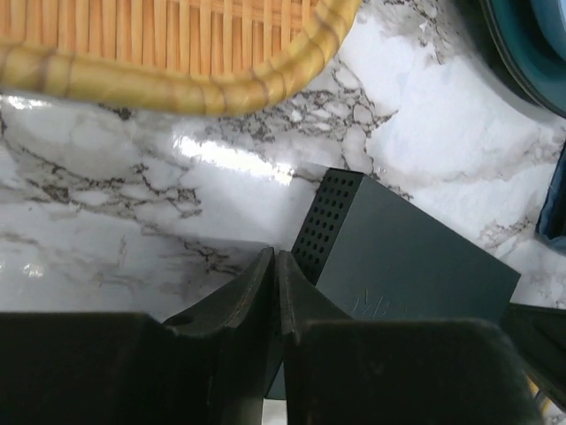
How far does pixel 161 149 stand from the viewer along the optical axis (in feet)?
0.402

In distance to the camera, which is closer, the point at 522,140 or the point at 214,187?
the point at 214,187

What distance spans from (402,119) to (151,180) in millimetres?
126

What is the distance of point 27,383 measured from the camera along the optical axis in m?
0.032

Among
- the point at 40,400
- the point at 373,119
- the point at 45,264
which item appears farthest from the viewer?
the point at 373,119

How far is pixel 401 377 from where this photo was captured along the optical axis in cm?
3.5

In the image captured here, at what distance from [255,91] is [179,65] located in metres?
0.023

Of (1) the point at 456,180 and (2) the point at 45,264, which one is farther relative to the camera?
(1) the point at 456,180

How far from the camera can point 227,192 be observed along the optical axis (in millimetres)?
138

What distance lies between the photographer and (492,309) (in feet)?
0.701

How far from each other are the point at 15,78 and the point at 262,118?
0.263ft

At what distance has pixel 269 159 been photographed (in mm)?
144

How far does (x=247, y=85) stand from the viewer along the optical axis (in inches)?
4.21

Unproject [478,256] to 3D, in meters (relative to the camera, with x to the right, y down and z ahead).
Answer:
(0.109, 0.022, 0.194)

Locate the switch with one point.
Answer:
(398, 257)

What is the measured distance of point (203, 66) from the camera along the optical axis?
0.104 meters

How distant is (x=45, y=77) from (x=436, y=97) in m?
0.176

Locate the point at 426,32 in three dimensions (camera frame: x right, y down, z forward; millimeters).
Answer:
(71, -93, 173)
